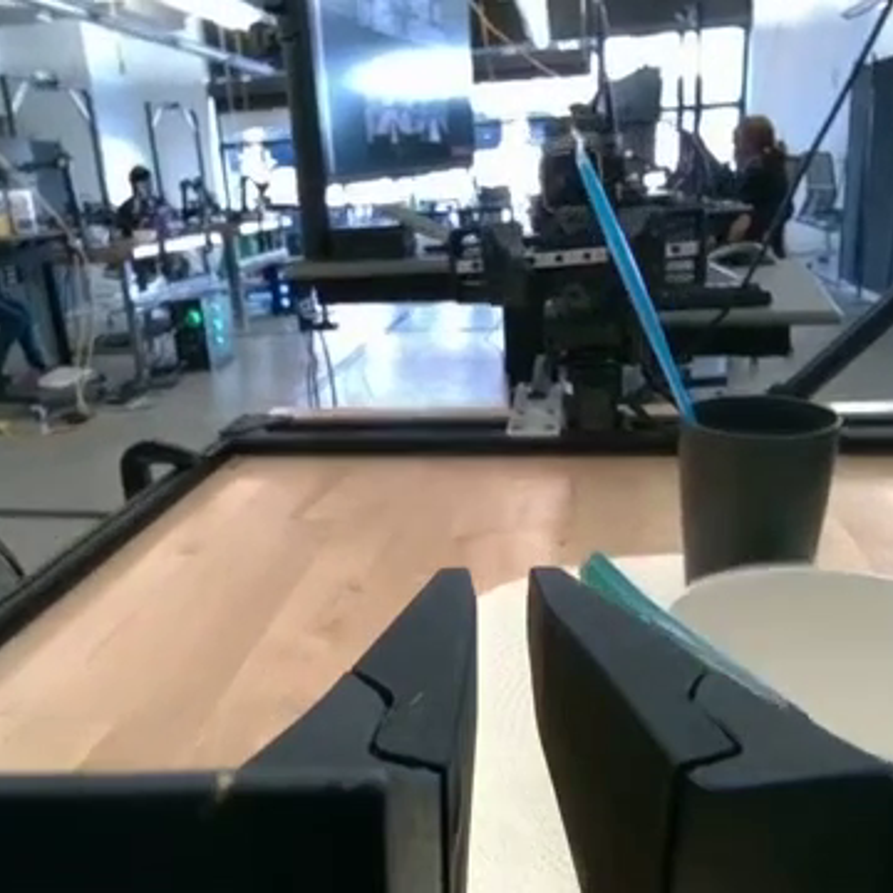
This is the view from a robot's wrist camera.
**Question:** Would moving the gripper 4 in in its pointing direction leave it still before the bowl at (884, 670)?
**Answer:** Yes

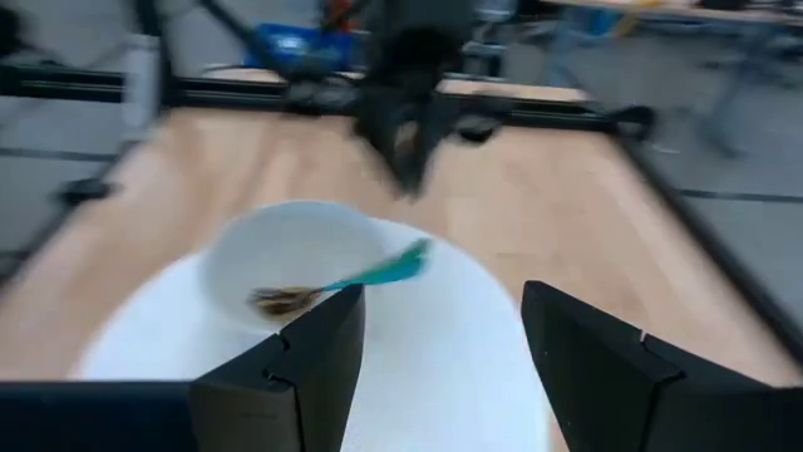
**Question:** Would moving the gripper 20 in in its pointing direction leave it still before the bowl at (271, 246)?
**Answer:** No

